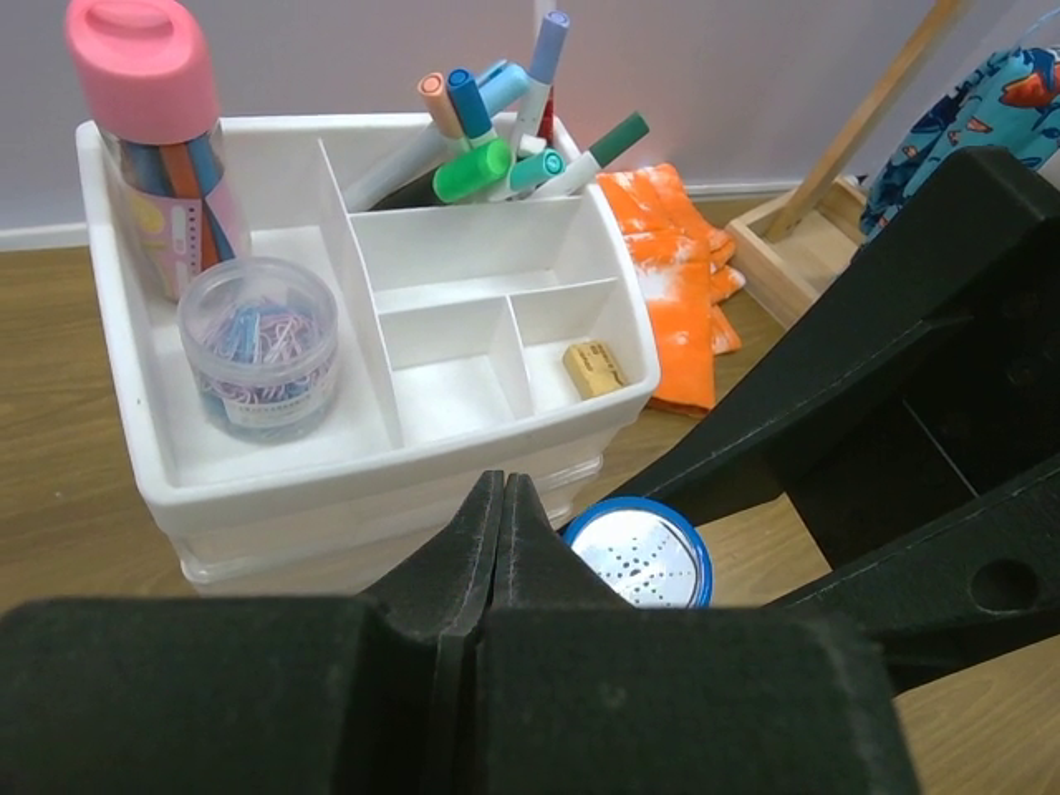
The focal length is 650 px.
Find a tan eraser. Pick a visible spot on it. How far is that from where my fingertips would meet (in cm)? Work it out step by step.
Where the fingertips would meet: at (506, 487), depth ≈ 14.9 cm
Tan eraser: at (593, 371), depth ≈ 33.5 cm
Forward = object depth − fingertip depth = 33.5 − 14.9 = 18.6 cm
Right of the fingertips ≈ 3.7 cm
Down from the fingertips ≈ -3.6 cm
Total distance = √(forward² + right² + down²) = √(18.6² + 3.7² + (-3.6)²) = 19.3 cm
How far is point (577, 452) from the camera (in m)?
0.371
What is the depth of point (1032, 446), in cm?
12.3
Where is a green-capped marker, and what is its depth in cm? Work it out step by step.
Position in the image: (481, 166)
Opposite edges: (433, 191), (510, 152)
Size in pixels = √((510 − 433)² + (191 − 152)²) = 86 px
Real size ≈ 4.0 cm
Distance = focal length × real size / size in pixels = 650 × 4.0 / 86 = 30.2 cm
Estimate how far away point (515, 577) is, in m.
0.086
